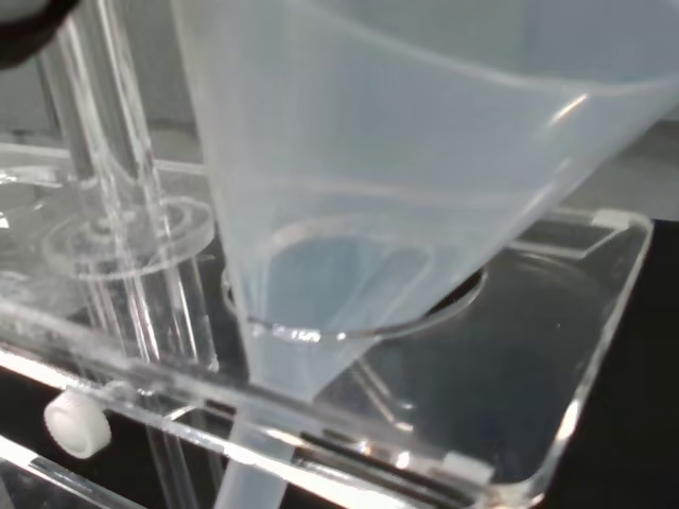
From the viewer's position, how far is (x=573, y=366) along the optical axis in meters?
0.386

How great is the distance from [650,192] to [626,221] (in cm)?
53.0

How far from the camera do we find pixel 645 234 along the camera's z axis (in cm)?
53.2

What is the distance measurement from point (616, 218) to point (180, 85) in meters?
0.929

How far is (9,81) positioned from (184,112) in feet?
1.317

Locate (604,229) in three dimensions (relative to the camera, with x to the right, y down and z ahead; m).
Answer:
(0.221, -0.022, 0.551)

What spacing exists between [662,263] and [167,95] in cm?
103.3

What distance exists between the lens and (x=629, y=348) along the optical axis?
396mm

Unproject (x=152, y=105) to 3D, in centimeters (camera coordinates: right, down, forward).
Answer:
(-38.2, -30.2, 131.1)

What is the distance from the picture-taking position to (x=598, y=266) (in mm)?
492

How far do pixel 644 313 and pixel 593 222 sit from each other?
0.498 feet

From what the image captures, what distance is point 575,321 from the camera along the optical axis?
42.8cm

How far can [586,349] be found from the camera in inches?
15.73

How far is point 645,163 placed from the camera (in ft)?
3.300

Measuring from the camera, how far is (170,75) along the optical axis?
1.249 m

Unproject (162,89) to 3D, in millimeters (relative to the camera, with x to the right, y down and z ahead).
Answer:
(-351, -325, 1276)

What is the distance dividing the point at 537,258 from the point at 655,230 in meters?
0.114

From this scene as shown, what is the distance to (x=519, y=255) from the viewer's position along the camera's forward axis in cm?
52.2
